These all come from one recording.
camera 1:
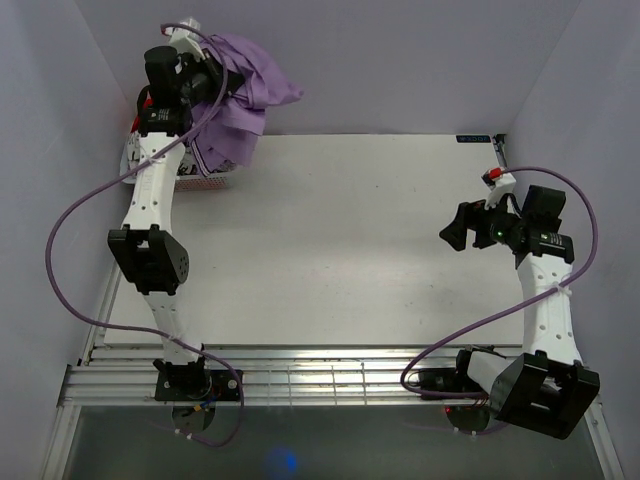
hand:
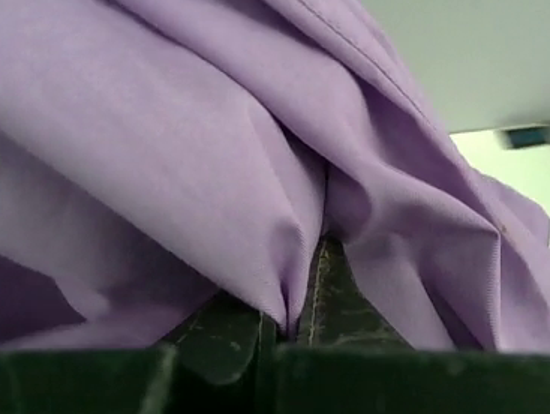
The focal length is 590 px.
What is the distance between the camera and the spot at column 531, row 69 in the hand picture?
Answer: about 26.8 in
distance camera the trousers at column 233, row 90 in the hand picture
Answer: about 4.1 in
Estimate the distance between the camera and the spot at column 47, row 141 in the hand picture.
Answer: about 3.5 in
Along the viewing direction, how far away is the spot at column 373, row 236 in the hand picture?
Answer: about 4.9 in
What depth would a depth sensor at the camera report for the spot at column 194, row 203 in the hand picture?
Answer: about 3.7 in
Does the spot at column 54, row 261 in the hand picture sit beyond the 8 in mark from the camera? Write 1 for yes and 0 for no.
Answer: 0
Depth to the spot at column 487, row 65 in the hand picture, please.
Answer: about 24.6 in
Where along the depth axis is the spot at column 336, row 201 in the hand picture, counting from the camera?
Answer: about 4.8 in
